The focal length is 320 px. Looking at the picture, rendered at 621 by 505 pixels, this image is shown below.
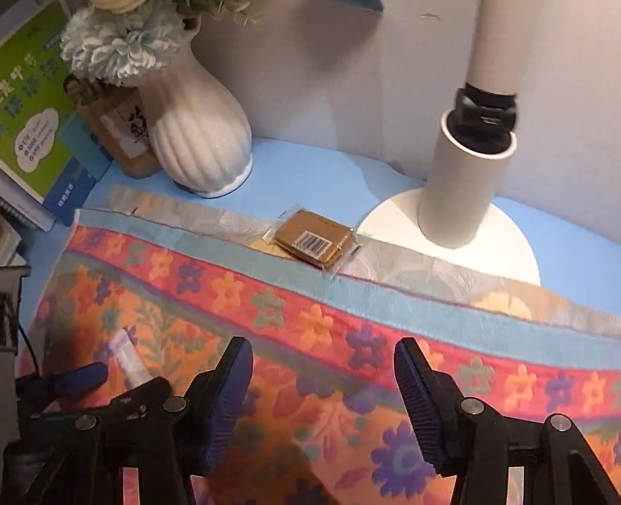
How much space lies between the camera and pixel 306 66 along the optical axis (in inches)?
9.16

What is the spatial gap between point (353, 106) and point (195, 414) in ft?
0.846

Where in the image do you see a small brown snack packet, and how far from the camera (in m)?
(314,238), 0.235 m

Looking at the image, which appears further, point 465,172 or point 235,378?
point 465,172

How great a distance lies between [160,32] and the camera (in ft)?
0.435

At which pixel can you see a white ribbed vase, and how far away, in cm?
(199,135), 23.2 cm

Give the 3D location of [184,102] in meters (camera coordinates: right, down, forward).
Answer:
(-0.098, -0.116, 0.212)

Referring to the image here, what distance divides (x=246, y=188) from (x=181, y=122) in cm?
10.2

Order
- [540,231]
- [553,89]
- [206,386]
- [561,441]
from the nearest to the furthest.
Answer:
1. [561,441]
2. [206,386]
3. [553,89]
4. [540,231]

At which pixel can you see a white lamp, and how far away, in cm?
(466, 186), 16.7 cm

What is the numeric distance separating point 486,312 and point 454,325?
2.3cm

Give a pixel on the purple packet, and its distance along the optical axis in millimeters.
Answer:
[126,356], 224 millimeters

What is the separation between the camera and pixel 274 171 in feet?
1.021

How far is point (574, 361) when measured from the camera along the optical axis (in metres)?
0.158

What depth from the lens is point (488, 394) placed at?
16.7 centimetres

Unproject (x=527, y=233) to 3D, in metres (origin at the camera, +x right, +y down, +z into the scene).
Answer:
(0.193, -0.018, 0.234)

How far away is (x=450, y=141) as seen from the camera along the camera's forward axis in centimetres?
15.0

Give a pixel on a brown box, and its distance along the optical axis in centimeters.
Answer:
(121, 129), 27.8 centimeters

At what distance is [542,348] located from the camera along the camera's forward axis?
166 mm

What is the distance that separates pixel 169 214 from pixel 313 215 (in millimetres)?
157

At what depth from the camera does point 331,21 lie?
0.185 metres

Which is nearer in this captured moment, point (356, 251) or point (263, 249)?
point (356, 251)
